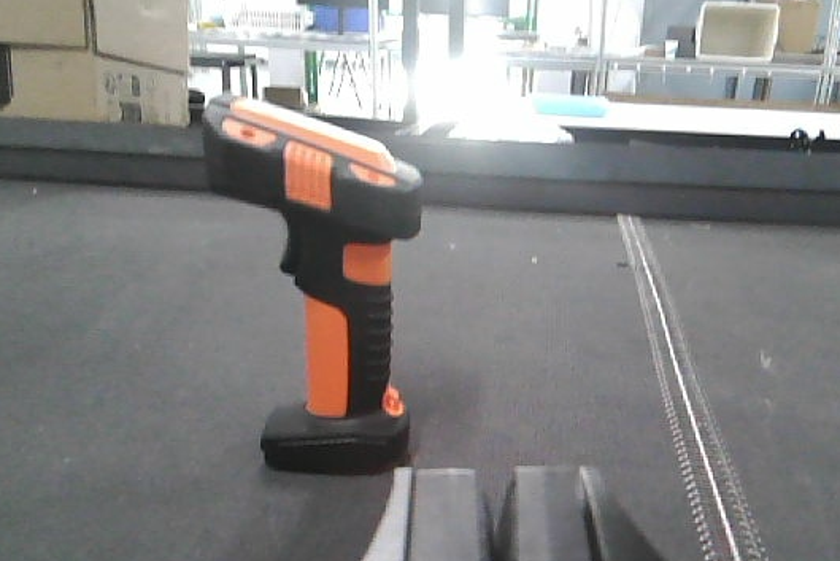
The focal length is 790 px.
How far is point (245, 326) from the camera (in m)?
0.605
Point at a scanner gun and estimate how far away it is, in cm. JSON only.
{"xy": [339, 275], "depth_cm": 38.9}
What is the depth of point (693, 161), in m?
0.951
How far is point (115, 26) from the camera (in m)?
1.041
